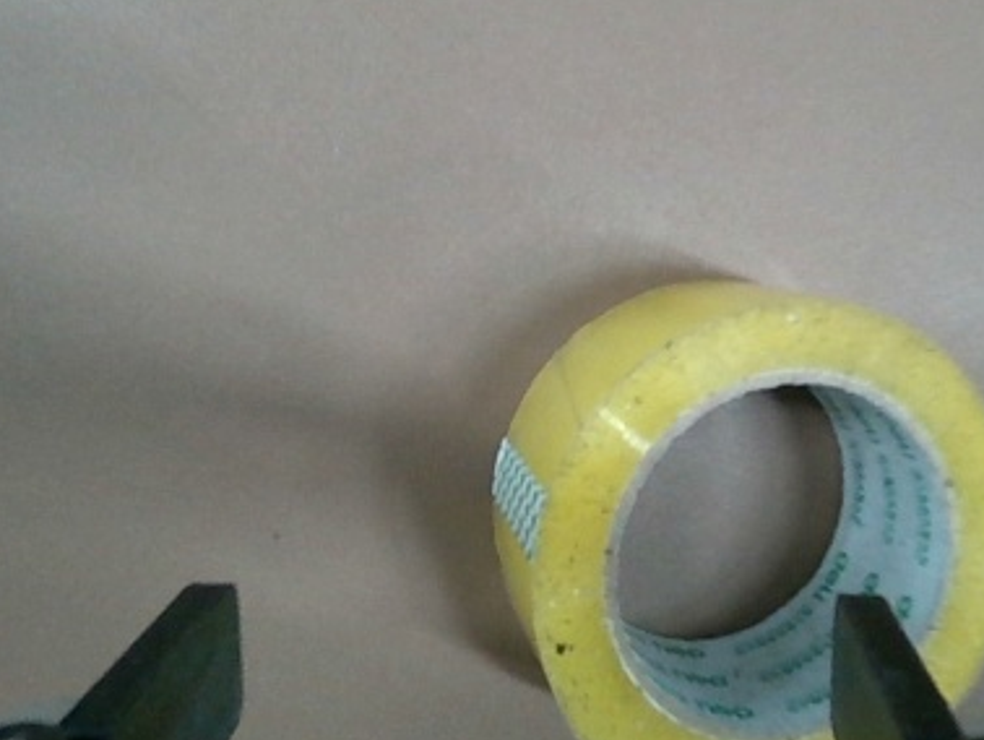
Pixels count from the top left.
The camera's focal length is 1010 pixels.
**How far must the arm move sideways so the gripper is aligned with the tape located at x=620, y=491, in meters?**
It's 0.014 meters to the right.

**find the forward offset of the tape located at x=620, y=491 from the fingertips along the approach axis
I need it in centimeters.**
Something like 3.3 centimeters.

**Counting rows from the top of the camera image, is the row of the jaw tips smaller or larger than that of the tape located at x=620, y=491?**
The row number is larger for the jaw tips.

